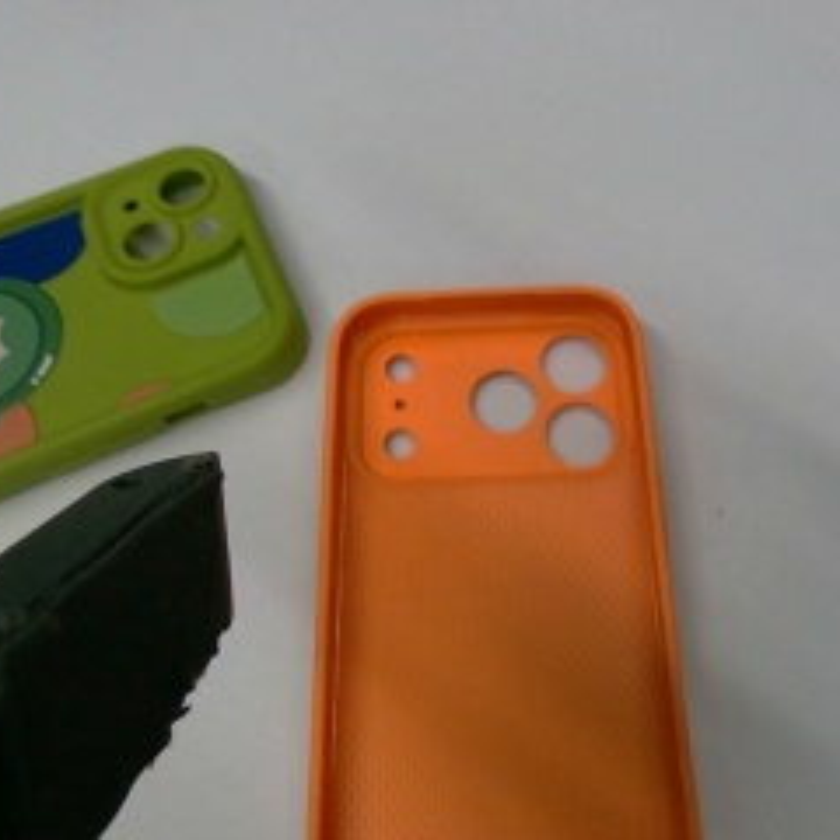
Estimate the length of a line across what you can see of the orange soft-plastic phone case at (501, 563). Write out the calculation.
Physical span ≈ 7.6 cm
Endpoints: (323, 563), (666, 563)
Span in pixels = 666 − 323 = 343 px
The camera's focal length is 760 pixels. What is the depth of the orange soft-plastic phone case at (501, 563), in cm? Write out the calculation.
Depth = focal length × physical span / span in pixels = 760 × 7.6 / 343 = 16.8 cm
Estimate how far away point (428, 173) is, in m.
0.216
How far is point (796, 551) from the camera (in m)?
0.172
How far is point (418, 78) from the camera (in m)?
0.231
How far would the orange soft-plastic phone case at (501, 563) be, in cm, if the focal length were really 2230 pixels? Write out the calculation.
Depth = focal length × physical span / span in pixels = 2230 × 7.6 / 343 = 49.4 cm
